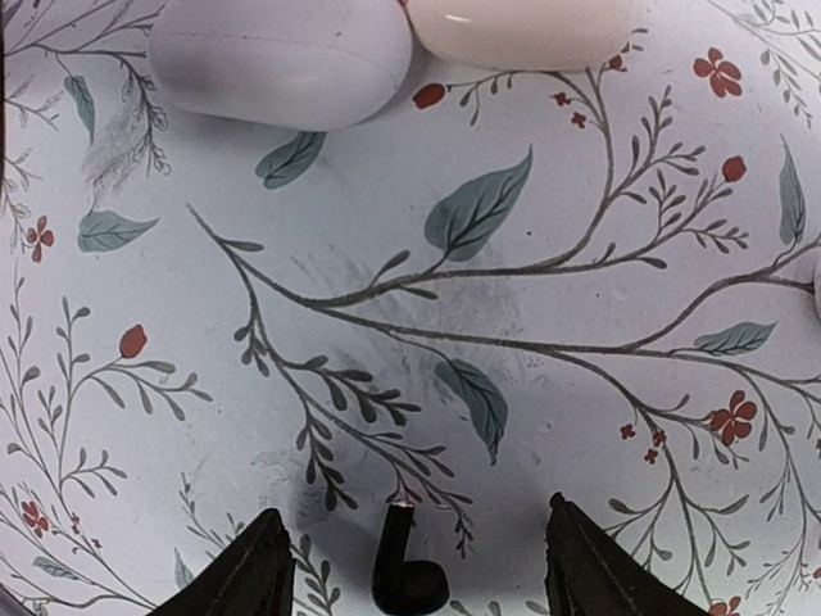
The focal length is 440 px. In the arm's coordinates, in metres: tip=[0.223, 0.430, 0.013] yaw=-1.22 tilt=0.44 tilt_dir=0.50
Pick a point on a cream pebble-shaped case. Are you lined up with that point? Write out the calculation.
Cream pebble-shaped case: at (494, 35)
Going straight down, the gripper lands at: (419, 519)
Gap right in the image ≈ 0.019 m
Gap up in the image ≈ 0.108 m
Image right, in the arm's axes = (cos(yaw), sin(yaw)) = (cos(-1.22), sin(-1.22)) = (0.344, -0.939)
Image up, in the arm's axes = (-sin(yaw), cos(yaw)) = (0.939, 0.344)
Move = gap right × image right + gap up × image up = 0.019 × (0.344, -0.939) + 0.108 × (0.939, 0.344) = (0.108, 0.019) m
New position = tip + move = (0.223, 0.430) + (0.108, 0.019) = (0.331, 0.449) m
Length of the move = √(0.108² + 0.019²) = 0.110 m
Lined up (within 0.02 m)? 0.110 ≥ 0.02, so no
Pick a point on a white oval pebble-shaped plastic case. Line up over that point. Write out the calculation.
White oval pebble-shaped plastic case: at (305, 64)
Going straight down, the gripper lands at: (419, 519)
Gap right in the image ≈ -0.019 m
Gap up in the image ≈ 0.101 m
Image right, in the arm's axes = (cos(yaw), sin(yaw)) = (cos(-1.22), sin(-1.22)) = (0.344, -0.939)
Image up, in the arm's axes = (-sin(yaw), cos(yaw)) = (0.939, 0.344)
Move = gap right × image right + gap up × image up = -0.019 × (0.344, -0.939) + 0.101 × (0.939, 0.344) = (0.088, 0.053) m
New position = tip + move = (0.223, 0.430) + (0.088, 0.053) = (0.311, 0.483) m
Length of the move = √(0.088² + 0.053²) = 0.103 m
Lined up before moving (within 0.02 m)? 0.103 ≥ 0.02, so no
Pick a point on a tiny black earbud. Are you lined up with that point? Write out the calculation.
Tiny black earbud: at (406, 589)
Going straight down, the gripper lands at: (419, 519)
Gap right in the image ≈ -0.003 m
Gap up in the image ≈ -0.021 m
Image right, in the arm's axes = (cos(yaw), sin(yaw)) = (cos(-1.22), sin(-1.22)) = (0.344, -0.939)
Image up, in the arm's axes = (-sin(yaw), cos(yaw)) = (0.939, 0.344)
Move = gap right × image right + gap up × image up = -0.003 × (0.344, -0.939) + (-0.021) × (0.939, 0.344) = (-0.021, -0.004) m
New position = tip + move = (0.223, 0.430) + (-0.021, -0.004) = (0.202, 0.426) m
Length of the move = √((-0.021)² + (-0.004)²) = 0.021 m
Lined up (within 0.02 m)? 0.021 ≥ 0.02, so no
